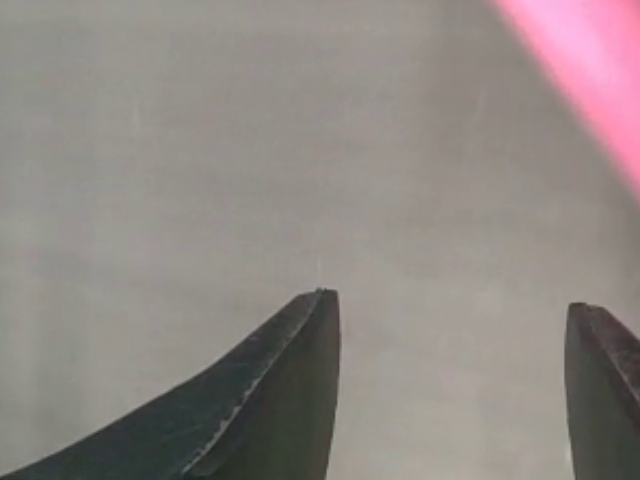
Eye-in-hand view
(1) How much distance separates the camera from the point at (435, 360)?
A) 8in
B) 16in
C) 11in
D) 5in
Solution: C
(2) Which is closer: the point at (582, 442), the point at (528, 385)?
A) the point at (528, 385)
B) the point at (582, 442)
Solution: B
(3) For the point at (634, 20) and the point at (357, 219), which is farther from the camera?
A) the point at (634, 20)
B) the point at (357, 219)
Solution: B
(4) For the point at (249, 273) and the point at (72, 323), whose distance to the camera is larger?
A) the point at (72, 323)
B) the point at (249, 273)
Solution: A
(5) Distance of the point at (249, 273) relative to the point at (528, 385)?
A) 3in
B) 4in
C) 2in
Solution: B
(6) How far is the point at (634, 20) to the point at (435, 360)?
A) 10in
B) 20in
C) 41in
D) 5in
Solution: D
